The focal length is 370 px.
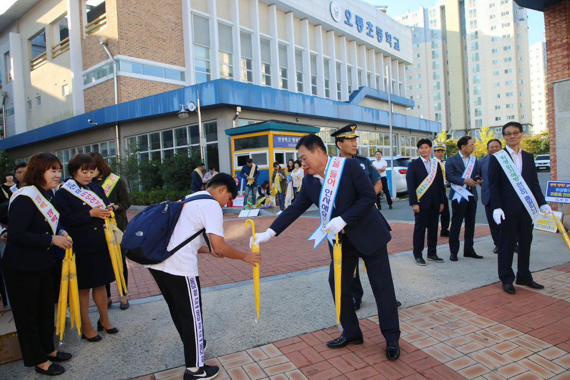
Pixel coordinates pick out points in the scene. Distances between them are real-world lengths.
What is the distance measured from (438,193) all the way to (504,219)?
1.36 metres

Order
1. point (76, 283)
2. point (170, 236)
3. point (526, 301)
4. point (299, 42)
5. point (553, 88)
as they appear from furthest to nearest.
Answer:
point (299, 42), point (553, 88), point (526, 301), point (76, 283), point (170, 236)

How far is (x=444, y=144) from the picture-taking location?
708cm

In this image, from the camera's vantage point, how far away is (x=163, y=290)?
279 centimetres

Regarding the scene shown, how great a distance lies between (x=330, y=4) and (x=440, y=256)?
2616cm

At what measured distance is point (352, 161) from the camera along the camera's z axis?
10.0 ft

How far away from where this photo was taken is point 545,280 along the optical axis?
460cm

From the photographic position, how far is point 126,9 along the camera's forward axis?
65.1ft

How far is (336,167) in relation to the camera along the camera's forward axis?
9.91 feet

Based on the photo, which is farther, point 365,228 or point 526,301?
point 526,301

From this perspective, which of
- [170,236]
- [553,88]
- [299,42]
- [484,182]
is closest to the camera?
[170,236]

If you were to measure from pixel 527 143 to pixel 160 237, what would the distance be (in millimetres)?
64135

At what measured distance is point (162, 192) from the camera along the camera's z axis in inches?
651

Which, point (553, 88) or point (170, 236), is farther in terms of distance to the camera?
point (553, 88)

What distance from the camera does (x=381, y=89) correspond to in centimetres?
3484

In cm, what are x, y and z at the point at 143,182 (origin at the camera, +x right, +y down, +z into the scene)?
(-704, -37, 1856)

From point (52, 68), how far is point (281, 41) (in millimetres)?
16028

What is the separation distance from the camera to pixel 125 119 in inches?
782

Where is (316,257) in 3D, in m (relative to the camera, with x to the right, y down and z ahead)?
(0.53, 1.14, 6.28)

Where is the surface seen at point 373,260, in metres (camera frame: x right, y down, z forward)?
(0.72, 0.57, 3.03)

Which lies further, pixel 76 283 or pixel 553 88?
pixel 553 88

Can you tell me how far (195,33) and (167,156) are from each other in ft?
24.3

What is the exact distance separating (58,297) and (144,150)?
18.6 meters
